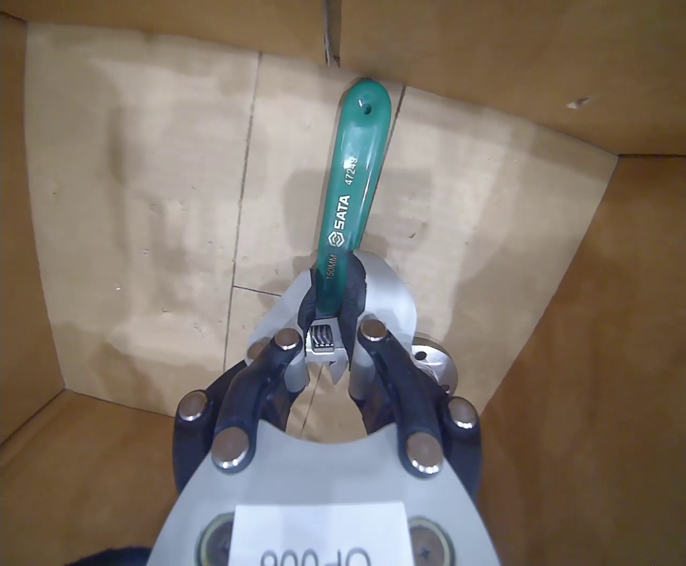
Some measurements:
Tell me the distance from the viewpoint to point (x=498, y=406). 15.7 cm
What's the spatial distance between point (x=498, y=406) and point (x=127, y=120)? 25.0 cm
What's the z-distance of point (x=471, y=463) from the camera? 5.9 cm
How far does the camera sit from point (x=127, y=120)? 10.5 cm
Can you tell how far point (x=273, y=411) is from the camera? 7.6 cm
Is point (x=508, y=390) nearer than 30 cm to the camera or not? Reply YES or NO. YES
